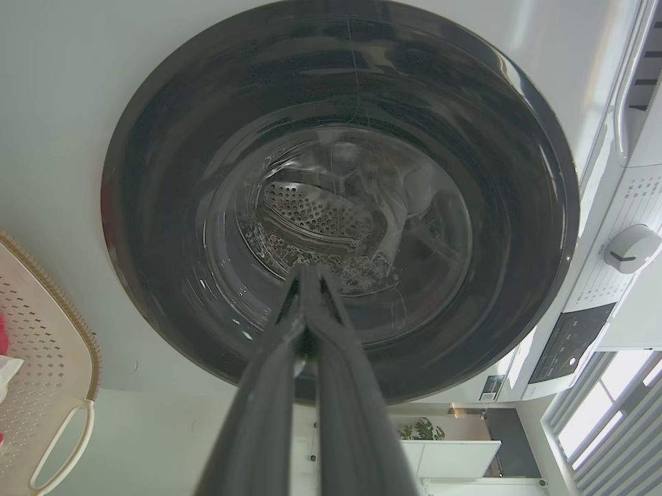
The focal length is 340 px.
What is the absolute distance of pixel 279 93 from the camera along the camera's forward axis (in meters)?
0.303

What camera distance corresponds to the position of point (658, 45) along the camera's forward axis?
0.287 meters

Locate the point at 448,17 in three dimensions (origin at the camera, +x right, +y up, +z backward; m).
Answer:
(0.093, 0.183, -0.277)

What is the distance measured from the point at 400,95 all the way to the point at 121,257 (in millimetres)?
362

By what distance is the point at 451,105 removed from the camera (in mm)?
295

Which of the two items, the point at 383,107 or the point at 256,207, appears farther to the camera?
the point at 256,207

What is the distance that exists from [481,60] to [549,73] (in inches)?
2.78

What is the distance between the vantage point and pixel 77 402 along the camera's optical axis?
0.398 metres

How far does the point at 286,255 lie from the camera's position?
453 millimetres

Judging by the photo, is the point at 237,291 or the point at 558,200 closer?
the point at 558,200

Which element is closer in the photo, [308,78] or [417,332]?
[308,78]

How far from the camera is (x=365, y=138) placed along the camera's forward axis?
34.2 centimetres

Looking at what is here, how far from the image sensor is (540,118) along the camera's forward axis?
0.959 feet

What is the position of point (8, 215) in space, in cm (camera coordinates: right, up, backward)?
(-43.0, 4.4, -40.8)

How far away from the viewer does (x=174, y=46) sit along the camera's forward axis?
29.9 centimetres

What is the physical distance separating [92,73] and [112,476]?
2.657ft

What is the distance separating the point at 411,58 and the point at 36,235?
50.2 cm

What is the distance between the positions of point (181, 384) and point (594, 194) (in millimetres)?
645

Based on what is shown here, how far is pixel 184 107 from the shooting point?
11.91 inches

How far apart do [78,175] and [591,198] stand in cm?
56.4

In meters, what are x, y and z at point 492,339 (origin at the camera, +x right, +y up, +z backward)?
(0.192, -0.111, -0.413)
